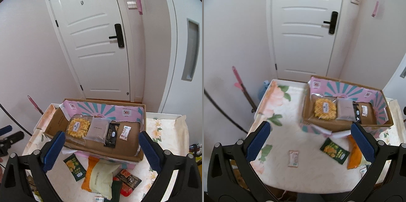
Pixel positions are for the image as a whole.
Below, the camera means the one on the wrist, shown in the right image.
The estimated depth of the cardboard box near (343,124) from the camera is 0.225m.
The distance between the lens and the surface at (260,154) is 0.256m.
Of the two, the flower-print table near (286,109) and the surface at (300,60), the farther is the surface at (300,60).
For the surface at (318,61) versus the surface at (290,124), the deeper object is the surface at (318,61).
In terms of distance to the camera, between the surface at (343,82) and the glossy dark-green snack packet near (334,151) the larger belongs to the surface at (343,82).
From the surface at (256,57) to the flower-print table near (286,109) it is 0.844m.
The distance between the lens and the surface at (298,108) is 0.368m.
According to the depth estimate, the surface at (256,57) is 0.875m from the camera.
